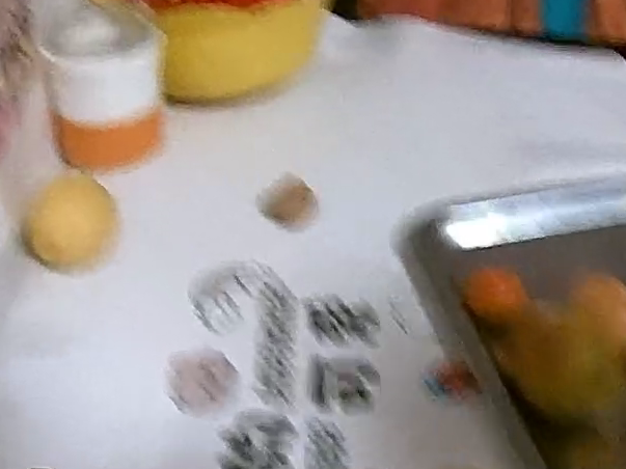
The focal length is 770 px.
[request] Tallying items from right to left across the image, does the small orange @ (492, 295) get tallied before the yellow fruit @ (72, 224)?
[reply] yes
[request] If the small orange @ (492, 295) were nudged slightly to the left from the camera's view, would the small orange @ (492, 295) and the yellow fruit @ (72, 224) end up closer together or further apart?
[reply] closer together
